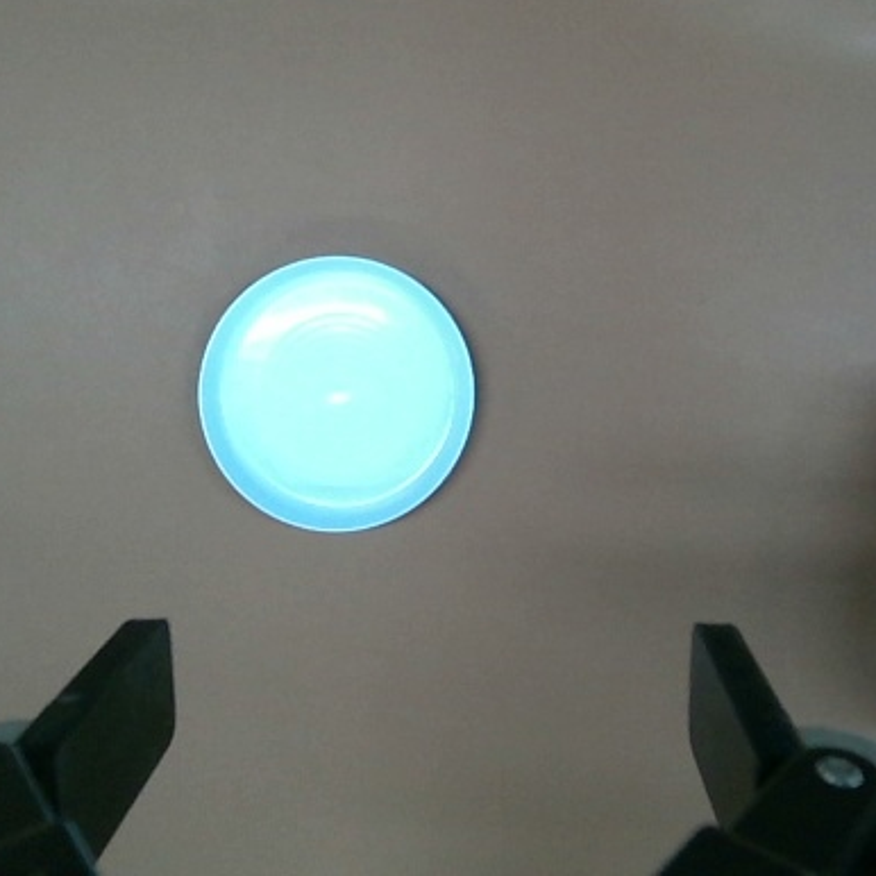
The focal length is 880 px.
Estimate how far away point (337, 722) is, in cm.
60.2
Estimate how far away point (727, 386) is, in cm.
61.2
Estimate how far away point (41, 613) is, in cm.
60.3
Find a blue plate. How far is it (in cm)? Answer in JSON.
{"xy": [334, 389], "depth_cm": 60.3}
